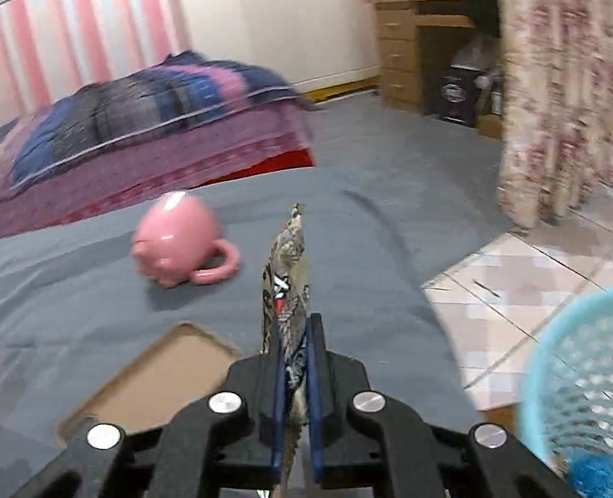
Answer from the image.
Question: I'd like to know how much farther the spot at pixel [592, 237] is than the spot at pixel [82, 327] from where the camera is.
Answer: 0.71 m

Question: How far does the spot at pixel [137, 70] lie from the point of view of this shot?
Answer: 2.71 m

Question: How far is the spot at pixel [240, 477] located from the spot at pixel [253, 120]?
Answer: 1.30 m

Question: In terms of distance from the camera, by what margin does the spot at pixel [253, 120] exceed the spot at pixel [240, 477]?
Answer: 1.20 m

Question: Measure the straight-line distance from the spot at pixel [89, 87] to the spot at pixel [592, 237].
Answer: 3.05 m

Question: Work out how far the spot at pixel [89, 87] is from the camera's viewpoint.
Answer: 2.37 m

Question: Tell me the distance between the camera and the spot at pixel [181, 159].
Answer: 1.22 m

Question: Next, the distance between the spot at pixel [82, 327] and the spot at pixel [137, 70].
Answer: 3.02 m

